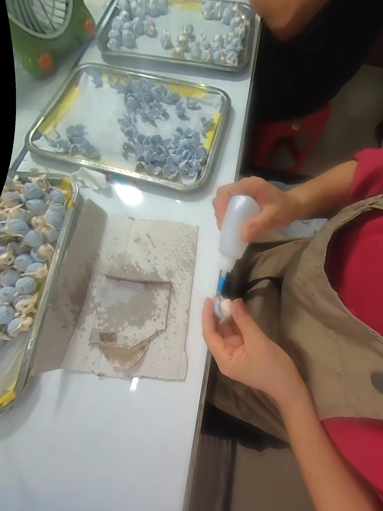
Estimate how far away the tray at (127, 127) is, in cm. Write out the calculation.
Opposite edges: (50, 105), (219, 145)
Physical size ≈ 34.5 cm
Size in the image = √((219 - 50)² + (145 - 105)²) = 174 px
Focal length ≈ 200 px
Depth = focal length · physical size / size in the image = 200 · 34.5 / 174 = 39.7 cm
